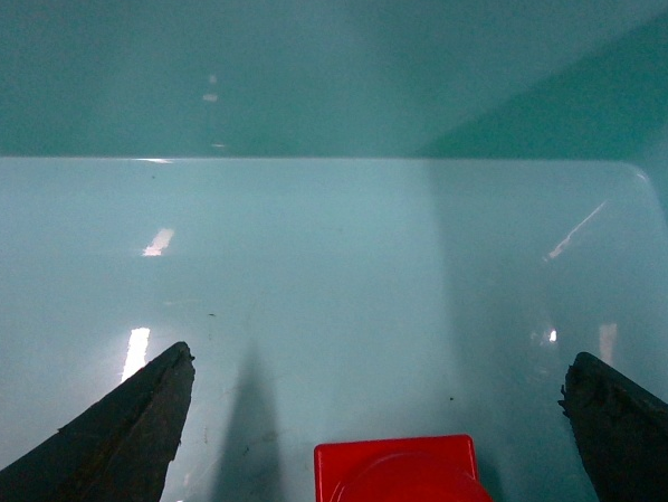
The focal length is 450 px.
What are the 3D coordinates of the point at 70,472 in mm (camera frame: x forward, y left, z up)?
(63, 38, -32)

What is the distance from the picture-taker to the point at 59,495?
0.197ft

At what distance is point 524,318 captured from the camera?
0.134 m

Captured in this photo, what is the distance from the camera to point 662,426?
0.248 ft

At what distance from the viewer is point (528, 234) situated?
5.74 inches

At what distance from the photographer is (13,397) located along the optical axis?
12.1 centimetres

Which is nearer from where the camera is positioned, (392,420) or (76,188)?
(392,420)

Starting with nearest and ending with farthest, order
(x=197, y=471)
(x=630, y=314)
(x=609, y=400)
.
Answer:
(x=609, y=400) < (x=197, y=471) < (x=630, y=314)

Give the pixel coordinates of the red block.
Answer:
(402, 481)

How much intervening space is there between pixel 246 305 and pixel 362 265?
37 millimetres

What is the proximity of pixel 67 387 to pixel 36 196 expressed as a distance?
66 mm

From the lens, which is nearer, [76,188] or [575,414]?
[575,414]

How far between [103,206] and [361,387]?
10.1 cm

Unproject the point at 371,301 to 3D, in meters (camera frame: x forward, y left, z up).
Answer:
(0.134, -0.011, -0.015)

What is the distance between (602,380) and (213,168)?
5.00 inches

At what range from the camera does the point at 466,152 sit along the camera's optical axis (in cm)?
15.4

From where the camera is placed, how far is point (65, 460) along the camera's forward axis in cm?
6.6

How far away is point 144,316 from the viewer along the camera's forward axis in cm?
13.2
